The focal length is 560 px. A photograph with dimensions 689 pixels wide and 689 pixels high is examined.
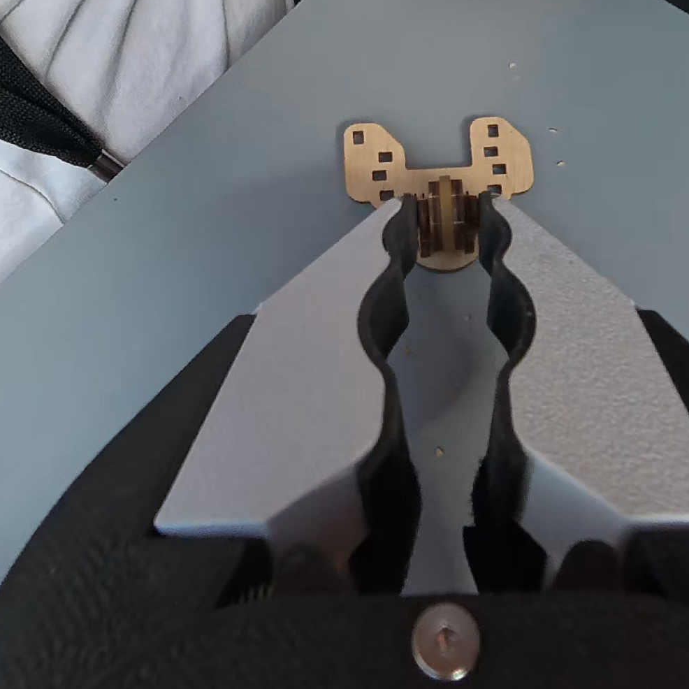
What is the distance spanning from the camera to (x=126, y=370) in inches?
7.26

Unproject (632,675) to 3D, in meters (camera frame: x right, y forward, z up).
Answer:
(0.025, 0.049, -0.028)

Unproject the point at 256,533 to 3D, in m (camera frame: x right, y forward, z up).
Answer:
(-0.008, 0.071, -0.020)

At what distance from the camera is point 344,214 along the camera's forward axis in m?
0.173

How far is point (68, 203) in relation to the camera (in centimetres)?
23.1

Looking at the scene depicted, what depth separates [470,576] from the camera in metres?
0.162

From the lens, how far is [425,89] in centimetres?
16.8

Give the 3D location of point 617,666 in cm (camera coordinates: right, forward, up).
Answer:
(2.4, 5.0, -2.7)

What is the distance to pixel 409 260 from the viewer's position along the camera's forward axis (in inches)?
4.97

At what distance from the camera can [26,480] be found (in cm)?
18.9

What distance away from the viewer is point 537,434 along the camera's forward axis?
0.073 m

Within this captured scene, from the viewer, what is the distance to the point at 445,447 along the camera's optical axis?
16.4 centimetres
